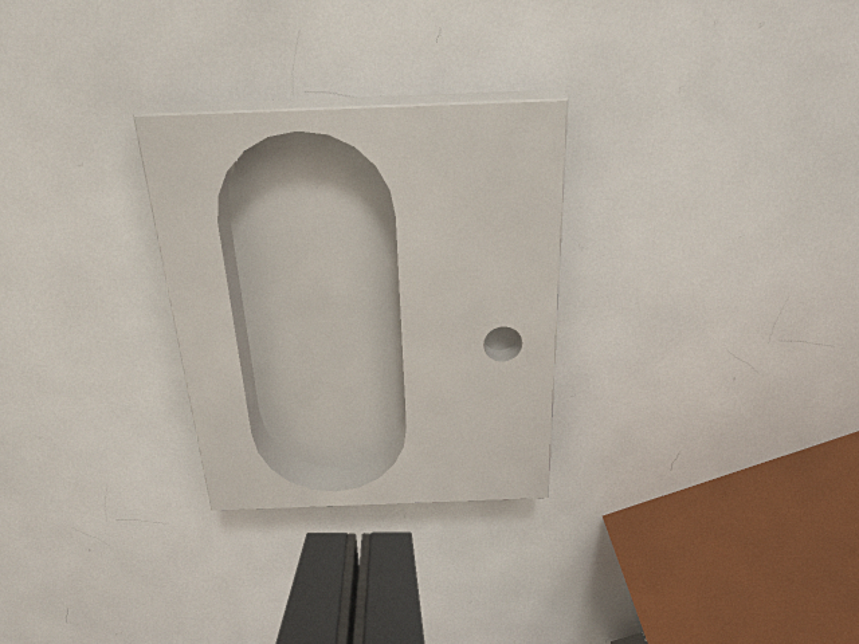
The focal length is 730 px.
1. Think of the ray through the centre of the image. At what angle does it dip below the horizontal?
65°
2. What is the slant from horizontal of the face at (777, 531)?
90°
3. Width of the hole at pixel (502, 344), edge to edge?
1.1cm
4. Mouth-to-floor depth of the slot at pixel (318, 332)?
1.2cm
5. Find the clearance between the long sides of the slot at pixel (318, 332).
4.5cm
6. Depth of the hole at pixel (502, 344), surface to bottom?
0.7cm
